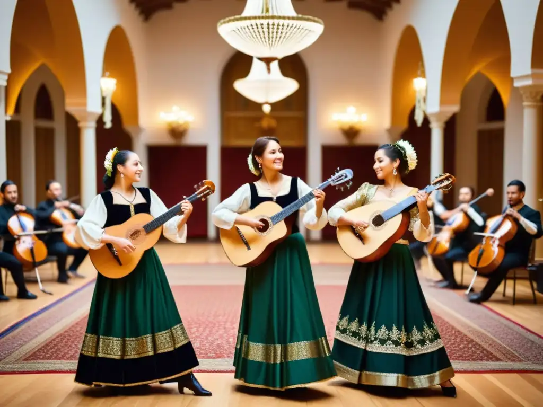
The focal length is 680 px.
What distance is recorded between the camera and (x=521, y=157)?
12523mm

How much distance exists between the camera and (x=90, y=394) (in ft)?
14.2

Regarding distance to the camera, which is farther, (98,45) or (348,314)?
(98,45)

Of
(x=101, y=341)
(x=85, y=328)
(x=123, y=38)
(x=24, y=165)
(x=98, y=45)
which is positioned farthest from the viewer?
(x=24, y=165)

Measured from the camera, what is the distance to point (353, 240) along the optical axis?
430 cm

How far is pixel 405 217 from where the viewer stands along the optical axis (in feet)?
13.9

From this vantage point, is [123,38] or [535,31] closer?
[535,31]

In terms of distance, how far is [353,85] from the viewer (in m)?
14.8

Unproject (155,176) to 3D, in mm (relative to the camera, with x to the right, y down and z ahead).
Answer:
(-2549, -589, 14984)

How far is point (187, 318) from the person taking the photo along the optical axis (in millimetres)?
6840

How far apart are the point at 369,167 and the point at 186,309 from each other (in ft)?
27.3

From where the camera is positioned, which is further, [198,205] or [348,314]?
[198,205]

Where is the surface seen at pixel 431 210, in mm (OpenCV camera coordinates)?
(2364, 98, 10039)

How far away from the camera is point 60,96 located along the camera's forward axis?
16.4m

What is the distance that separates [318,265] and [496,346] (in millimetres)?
5572

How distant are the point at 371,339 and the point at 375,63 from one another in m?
11.3

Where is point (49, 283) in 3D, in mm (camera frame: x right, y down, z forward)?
(-2932, 1061, 9000)

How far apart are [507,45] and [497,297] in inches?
230

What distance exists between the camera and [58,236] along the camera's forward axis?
9.09m

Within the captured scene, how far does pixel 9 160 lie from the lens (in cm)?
1533

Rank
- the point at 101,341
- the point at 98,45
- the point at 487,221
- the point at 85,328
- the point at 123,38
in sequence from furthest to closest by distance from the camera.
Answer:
the point at 123,38, the point at 98,45, the point at 487,221, the point at 85,328, the point at 101,341

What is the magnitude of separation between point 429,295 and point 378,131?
23.1 ft

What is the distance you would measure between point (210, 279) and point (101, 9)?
482cm
